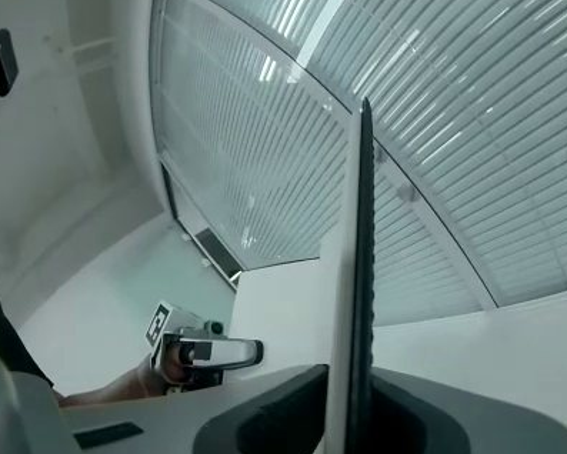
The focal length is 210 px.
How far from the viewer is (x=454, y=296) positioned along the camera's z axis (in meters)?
0.41

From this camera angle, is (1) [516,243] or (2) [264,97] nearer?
(1) [516,243]

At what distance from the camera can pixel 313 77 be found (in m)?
0.46

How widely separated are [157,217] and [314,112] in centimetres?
287.7

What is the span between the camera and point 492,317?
0.29m

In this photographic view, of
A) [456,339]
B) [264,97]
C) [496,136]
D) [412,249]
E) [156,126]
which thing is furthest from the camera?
[156,126]

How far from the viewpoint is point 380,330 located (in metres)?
0.64

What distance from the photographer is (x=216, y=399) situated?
0.06 metres

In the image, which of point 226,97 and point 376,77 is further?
point 226,97

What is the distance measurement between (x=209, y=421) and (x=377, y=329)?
30.72 inches

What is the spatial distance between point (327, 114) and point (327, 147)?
0.260 feet

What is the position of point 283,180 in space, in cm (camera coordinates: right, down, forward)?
(-0.2, -15.1, 71.1)

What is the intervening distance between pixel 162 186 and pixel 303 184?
6.719 feet

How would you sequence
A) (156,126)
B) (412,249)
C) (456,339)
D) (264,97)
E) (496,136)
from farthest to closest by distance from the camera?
(156,126)
(264,97)
(412,249)
(456,339)
(496,136)

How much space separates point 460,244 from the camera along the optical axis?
0.35m

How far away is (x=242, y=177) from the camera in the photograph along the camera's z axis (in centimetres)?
88.6

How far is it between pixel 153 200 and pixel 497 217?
11.105 ft

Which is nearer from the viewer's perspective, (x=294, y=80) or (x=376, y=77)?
(x=376, y=77)

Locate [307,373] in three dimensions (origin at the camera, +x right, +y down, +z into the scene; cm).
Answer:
(0.8, 6.6, 8.4)

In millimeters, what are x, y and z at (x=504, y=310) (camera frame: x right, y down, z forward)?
(445, 162, 272)

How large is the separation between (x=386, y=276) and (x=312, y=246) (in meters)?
0.29

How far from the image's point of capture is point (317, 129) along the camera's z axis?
519 millimetres

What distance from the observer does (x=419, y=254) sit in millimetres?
451
